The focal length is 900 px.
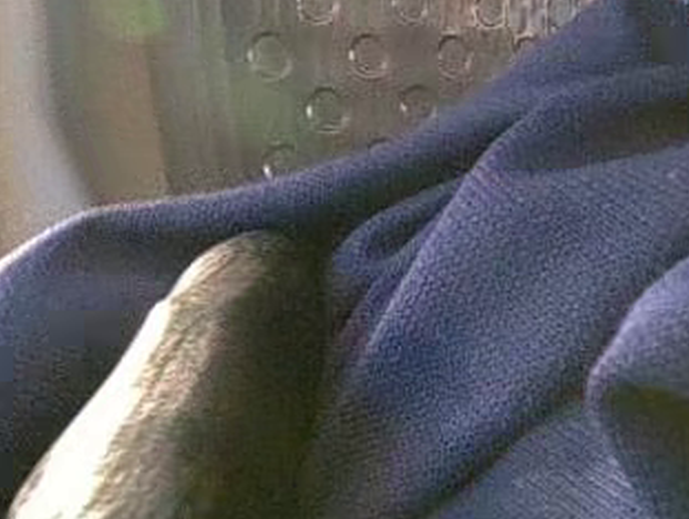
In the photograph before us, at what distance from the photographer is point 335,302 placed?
9.0 centimetres

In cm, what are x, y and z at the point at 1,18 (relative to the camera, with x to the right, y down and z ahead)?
(-8.2, -5.8, 22.2)

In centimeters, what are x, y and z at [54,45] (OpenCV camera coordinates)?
(-7.2, -5.4, 23.0)

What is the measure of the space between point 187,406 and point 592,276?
33mm

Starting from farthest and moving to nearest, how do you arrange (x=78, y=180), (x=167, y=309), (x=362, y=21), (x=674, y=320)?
(x=362, y=21), (x=78, y=180), (x=167, y=309), (x=674, y=320)

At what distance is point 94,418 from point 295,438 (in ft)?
0.054

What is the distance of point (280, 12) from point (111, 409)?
29.8 centimetres

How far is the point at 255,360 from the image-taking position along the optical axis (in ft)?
0.247

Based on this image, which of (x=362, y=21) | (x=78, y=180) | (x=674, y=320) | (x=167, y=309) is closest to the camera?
(x=674, y=320)

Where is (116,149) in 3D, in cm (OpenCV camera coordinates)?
(-6.1, -3.0, 24.8)

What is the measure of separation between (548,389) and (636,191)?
19 millimetres

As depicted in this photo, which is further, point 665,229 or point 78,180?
point 78,180

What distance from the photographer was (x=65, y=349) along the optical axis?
0.284ft

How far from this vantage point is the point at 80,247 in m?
0.095

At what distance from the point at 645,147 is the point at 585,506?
35 millimetres

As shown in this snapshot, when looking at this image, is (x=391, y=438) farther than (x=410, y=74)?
No

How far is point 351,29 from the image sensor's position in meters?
0.378

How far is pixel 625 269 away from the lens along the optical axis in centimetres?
7.0

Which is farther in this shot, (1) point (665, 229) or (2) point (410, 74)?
(2) point (410, 74)

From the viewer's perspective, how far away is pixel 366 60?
386 mm

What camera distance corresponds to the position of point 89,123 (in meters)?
0.240

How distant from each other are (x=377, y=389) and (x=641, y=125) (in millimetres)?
36

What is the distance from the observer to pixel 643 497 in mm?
62
